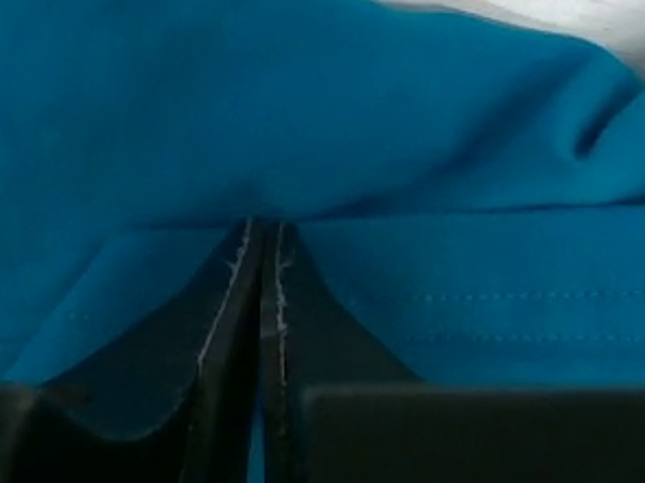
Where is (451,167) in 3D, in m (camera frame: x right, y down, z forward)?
(0.021, -0.013, 0.143)

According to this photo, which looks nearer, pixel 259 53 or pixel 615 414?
pixel 615 414

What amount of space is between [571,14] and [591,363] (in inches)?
2.28

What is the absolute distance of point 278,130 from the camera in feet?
0.468

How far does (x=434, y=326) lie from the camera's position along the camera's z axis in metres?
0.140

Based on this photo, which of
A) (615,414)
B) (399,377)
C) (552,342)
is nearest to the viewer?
(615,414)

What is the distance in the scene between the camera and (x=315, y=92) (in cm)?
14.1

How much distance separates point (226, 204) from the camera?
0.147 metres

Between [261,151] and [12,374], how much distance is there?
6.1 centimetres

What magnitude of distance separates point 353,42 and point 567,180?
41mm

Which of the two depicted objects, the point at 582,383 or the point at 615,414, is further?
the point at 582,383

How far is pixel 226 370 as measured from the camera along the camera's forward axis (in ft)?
0.279

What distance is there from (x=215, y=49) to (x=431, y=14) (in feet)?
0.119

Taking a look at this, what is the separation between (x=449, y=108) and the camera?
141 millimetres

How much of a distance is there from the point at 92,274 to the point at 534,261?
0.075m

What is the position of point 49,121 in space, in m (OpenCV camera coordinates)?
(-0.046, -0.020, 0.143)

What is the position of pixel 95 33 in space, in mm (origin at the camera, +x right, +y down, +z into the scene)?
(-37, -34, 137)

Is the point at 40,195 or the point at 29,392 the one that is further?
the point at 40,195

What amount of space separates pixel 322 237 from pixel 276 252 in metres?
0.017

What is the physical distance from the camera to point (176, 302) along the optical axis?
0.105 m

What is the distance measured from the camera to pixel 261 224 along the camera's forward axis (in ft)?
0.467

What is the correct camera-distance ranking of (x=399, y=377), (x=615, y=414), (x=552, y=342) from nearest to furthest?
(x=615, y=414)
(x=399, y=377)
(x=552, y=342)

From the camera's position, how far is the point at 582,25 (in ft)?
0.474
